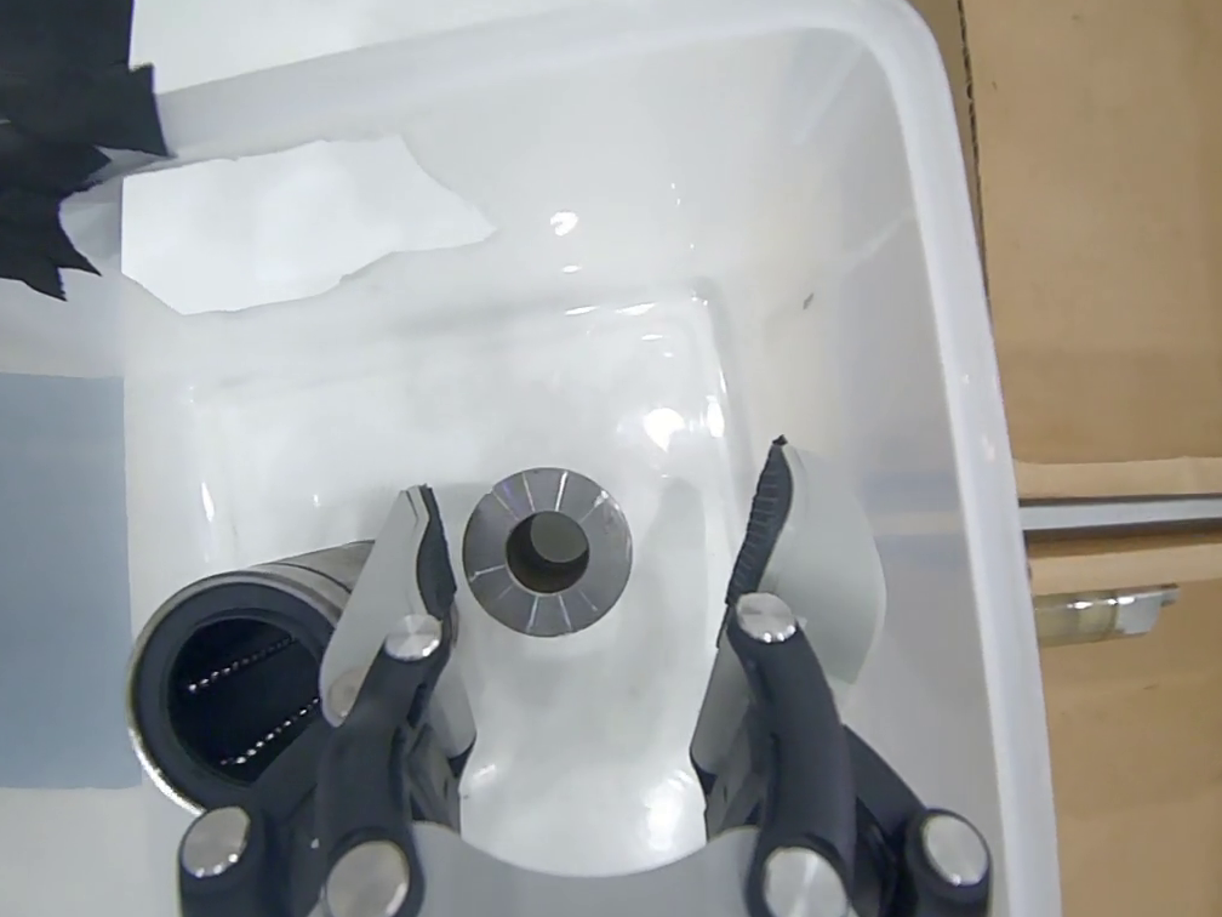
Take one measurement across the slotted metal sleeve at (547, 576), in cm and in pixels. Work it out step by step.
Real span ≈ 3.8 cm
Opposite edges: (547, 468), (547, 636)
Span in the image = 636 - 468 = 168 px
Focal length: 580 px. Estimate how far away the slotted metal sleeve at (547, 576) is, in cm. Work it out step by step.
Depth = focal length * real span / span in the image = 580 * 3.8 / 168 = 13.1 cm
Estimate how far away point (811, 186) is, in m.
0.112
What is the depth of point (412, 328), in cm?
17.9
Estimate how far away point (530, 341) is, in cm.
17.9
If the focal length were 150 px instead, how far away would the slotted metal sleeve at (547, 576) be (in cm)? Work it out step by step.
Depth = focal length * real span / span in the image = 150 * 3.8 / 168 = 3.4 cm
